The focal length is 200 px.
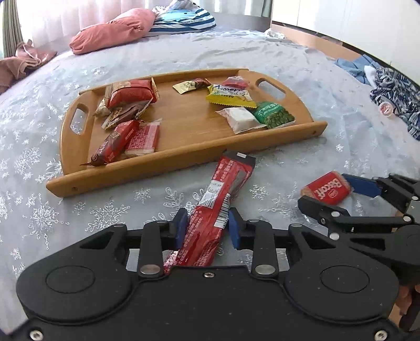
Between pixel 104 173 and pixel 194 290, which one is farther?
pixel 104 173

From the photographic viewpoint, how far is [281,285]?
0.168ft

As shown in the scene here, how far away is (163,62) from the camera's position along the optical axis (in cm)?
48.6

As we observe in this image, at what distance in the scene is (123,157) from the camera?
7.86 inches

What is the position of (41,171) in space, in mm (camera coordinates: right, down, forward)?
(-217, 8, 184)

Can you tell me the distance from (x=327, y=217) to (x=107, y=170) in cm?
19.8

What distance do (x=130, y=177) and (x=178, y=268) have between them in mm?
143

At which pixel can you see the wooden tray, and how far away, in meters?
[184, 126], 0.256 meters

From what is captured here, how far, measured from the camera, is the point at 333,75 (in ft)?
1.85

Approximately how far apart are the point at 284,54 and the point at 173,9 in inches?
34.48

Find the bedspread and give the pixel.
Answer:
(39, 204)

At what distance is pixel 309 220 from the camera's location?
16.5cm

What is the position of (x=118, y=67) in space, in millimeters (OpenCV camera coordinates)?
(-261, -283, 472)

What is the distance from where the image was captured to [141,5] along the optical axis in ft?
3.56

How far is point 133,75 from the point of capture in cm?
41.5

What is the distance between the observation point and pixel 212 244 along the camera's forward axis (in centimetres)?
13.2

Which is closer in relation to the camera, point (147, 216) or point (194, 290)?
point (194, 290)

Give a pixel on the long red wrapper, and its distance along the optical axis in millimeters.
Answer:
(218, 199), 156 millimeters

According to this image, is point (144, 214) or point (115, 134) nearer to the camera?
point (144, 214)

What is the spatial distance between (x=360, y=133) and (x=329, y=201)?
0.21m
